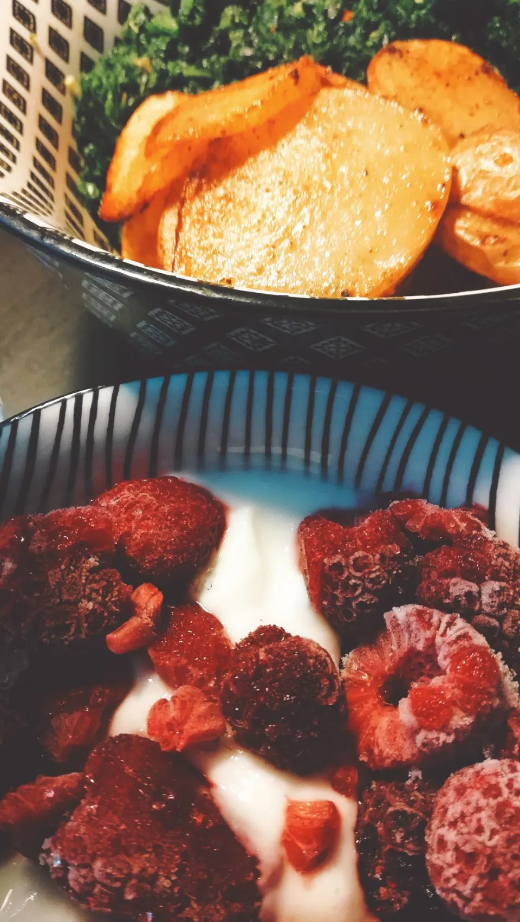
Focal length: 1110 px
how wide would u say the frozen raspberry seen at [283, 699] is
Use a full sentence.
The breadth of the frozen raspberry seen at [283, 699] is about 17 mm.

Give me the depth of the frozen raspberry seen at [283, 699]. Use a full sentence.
The distance from the camera to the frozen raspberry seen at [283, 699] is 153 mm.

